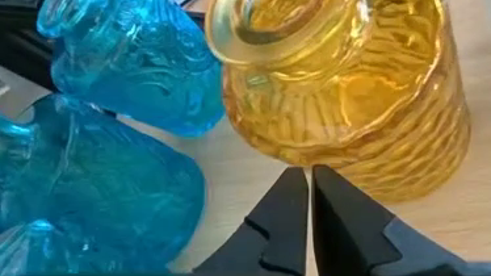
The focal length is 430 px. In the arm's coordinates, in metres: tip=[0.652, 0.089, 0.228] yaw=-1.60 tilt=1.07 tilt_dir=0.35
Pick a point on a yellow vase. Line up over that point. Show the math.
Yellow vase: at (364, 175)
Spot straight below the gripper: (403, 252)
Error right in the image ≈ 0.003 m
Error up in the image ≈ 0.016 m
Image right, in the arm's axes = (cos(yaw), sin(yaw)) = (cos(-1.60), sin(-1.60)) = (-0.029, -1.000)
Image up, in the arm's axes = (-sin(yaw), cos(yaw)) = (1.000, -0.029)
Move = error right × image right + error up × image up = 0.003 × (-0.029, -1.000) + 0.016 × (1.000, -0.029) = (0.016, -0.003) m
Goal = tip + move = (0.652, 0.089) + (0.016, -0.003) = (0.668, 0.086) m
Length of the move = √(0.016² + (-0.003)²) = 0.016 m
Lined up before the move (within 0.02 m)? 0.016 < 0.02, so yes
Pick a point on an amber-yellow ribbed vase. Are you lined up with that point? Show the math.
Amber-yellow ribbed vase: at (343, 71)
Spot straight below the gripper: (403, 252)
Error right in the image ≈ 0.013 m (as if seen from straight overhead; perspective puts the point's pixel left of the landing spot)
Error up in the image ≈ 0.031 m
Image right, in the arm's axes = (cos(yaw), sin(yaw)) = (cos(-1.60), sin(-1.60)) = (-0.029, -1.000)
Image up, in the arm's axes = (-sin(yaw), cos(yaw)) = (1.000, -0.029)
Move = error right × image right + error up × image up = 0.013 × (-0.029, -1.000) + 0.031 × (1.000, -0.029) = (0.031, -0.014) m
Goal = tip + move = (0.652, 0.089) + (0.031, -0.014) = (0.683, 0.075) m
Length of the move = √(0.031² + (-0.014)²) = 0.034 m
Lined up (within 0.02 m)? 0.034 ≥ 0.02, so no
